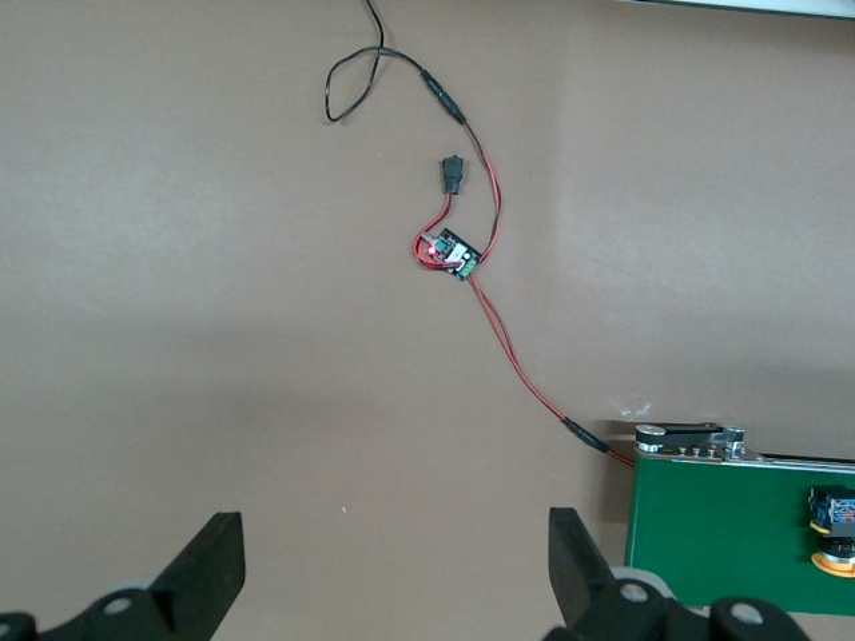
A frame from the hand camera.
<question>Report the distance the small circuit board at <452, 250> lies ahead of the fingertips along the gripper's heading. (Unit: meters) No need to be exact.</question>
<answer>0.39 meters</answer>
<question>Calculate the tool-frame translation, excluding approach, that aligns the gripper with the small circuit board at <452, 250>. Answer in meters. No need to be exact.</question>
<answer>0.03 meters right, then 0.11 meters up</answer>
